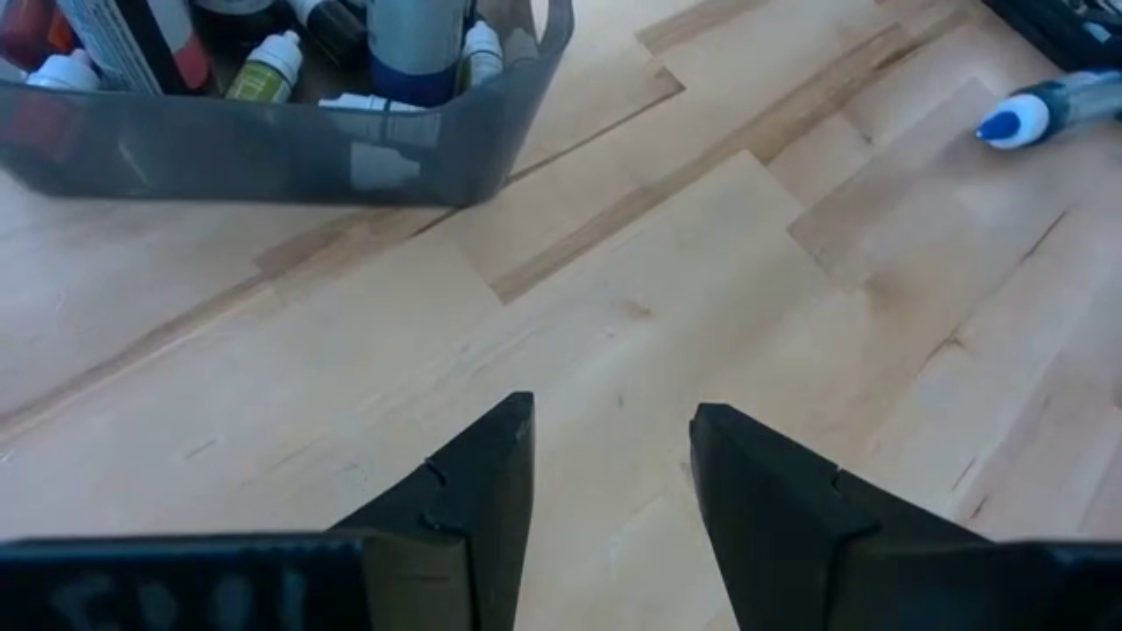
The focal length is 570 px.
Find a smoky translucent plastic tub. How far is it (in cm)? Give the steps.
Pixel: (92, 146)
Opposite edges: (16, 177), (540, 98)
Size in the image = √((540 − 16)² + (177 − 98)²) = 530 px
True size ≈ 17.5 cm
Depth = focal length × true size ÷ size in the image = 570 × 17.5 ÷ 530 = 18.8 cm
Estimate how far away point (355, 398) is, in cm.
19.2
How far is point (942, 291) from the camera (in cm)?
27.9
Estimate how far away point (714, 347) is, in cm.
23.4
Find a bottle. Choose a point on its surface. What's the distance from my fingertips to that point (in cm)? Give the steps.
Where the fingertips would meet: pixel (618, 420), depth ≈ 11.0 cm
Bottle: pixel (1077, 99), depth ≈ 33.1 cm
Ahead = object depth − fingertip depth = 33.1 − 11.0 = 22.1 cm
Right of the fingertips ≈ 29.1 cm
Down from the fingertips ≈ -15.0 cm
Distance = √(ahead² + right² + down²) = √(22.1² + 29.1² + (-15.0)²) = 39.5 cm
